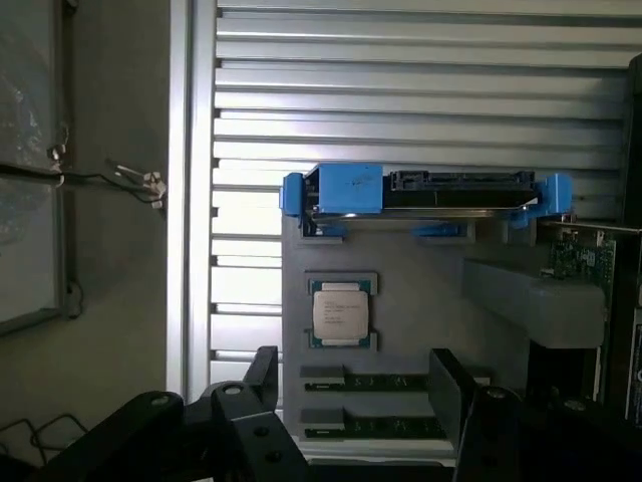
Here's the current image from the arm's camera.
Of the pair the point at <316, 279> and the grey floor @ <111, 321>, the one farther out is the grey floor @ <111, 321>.
As for the point at <250, 344> and the point at <444, 216>, the farther away is the point at <250, 344>.
The depth of the point at <393, 141> is 320 millimetres.
The photo places the point at <194, 315> at a depth of 329 millimetres.
Measured from the camera, the point at <455, 263> is 314 millimetres away.
The point at <250, 344> and the point at <194, 315> sit about 53 millimetres from each other.
